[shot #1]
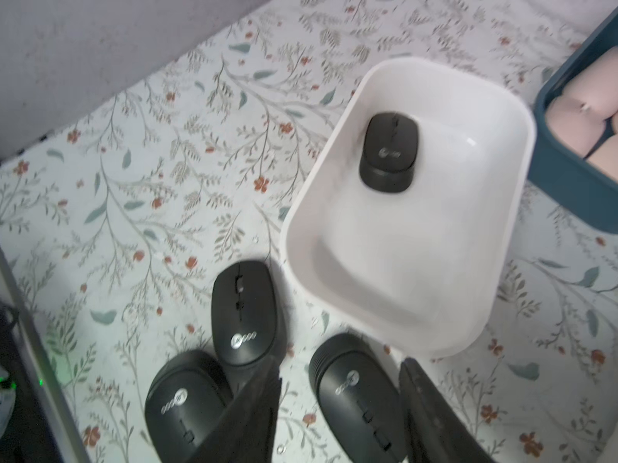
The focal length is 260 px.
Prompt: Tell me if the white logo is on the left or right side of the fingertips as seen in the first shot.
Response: Left.

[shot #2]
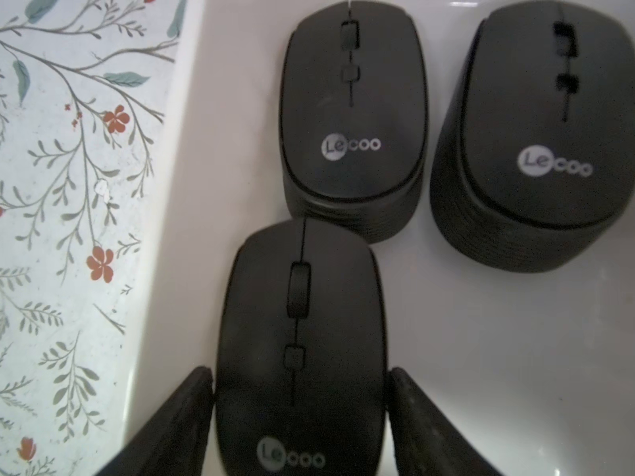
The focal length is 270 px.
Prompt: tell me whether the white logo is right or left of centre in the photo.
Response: Right.

